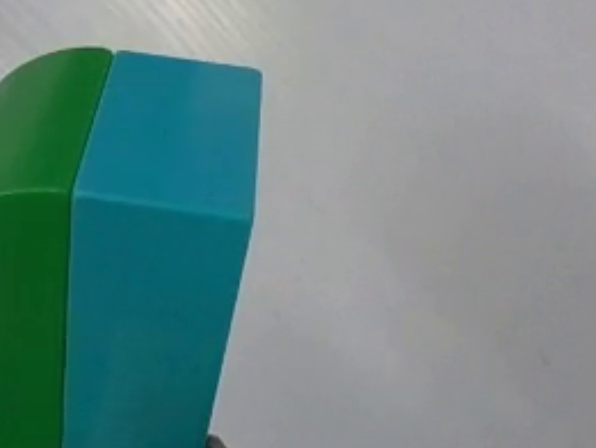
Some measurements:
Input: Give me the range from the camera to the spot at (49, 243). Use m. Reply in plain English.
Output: Looking through the camera, the spot at (49, 243) is about 0.096m away.
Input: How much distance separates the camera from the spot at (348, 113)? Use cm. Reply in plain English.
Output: Looking through the camera, the spot at (348, 113) is about 31.7cm away.
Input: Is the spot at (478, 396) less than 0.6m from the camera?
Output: yes
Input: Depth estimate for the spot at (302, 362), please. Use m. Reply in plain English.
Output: The camera is separated from the spot at (302, 362) by 0.317m.
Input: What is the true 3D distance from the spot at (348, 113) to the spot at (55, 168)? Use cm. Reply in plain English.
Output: Measured in 3D, the distance from the spot at (348, 113) to the spot at (55, 168) is 22.7cm.
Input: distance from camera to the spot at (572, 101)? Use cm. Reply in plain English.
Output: The camera sees the spot at (572, 101) at a depth of 31.8cm.
